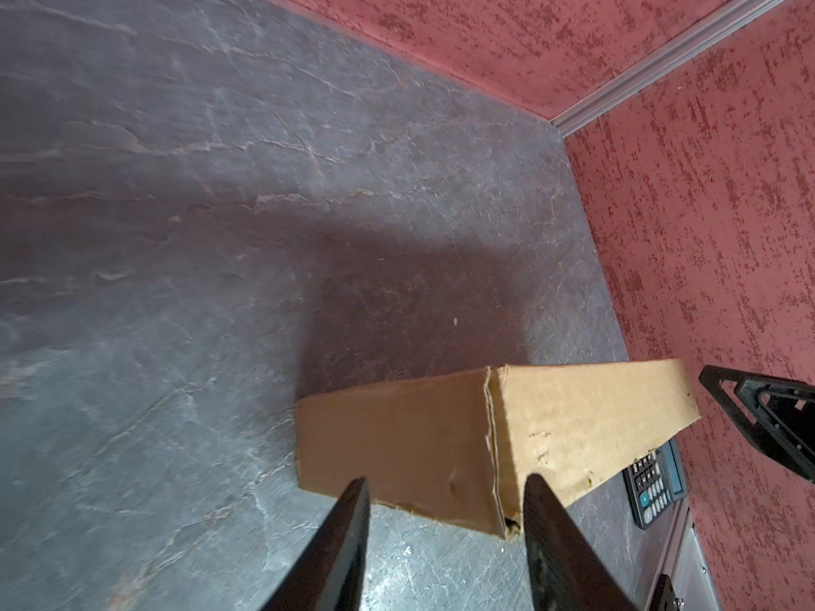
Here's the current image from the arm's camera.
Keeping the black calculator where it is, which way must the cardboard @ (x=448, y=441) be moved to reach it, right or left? Right.
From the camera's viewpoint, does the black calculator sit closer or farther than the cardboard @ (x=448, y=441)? Farther.
